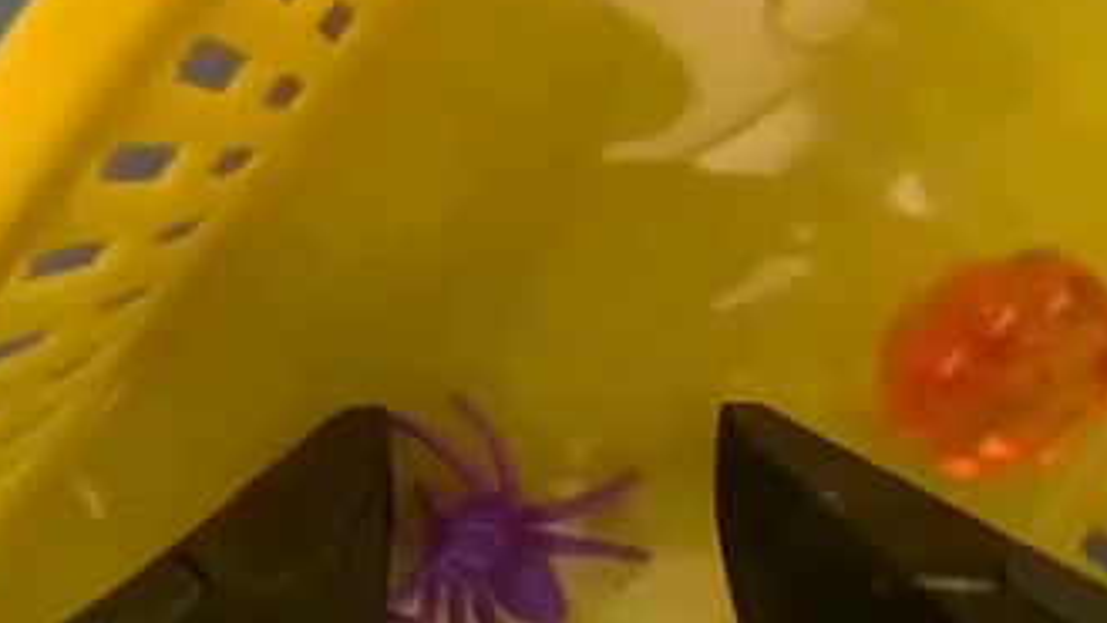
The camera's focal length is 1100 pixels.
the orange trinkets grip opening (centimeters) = 2.3
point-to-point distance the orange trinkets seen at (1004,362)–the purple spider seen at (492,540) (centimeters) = 5.3
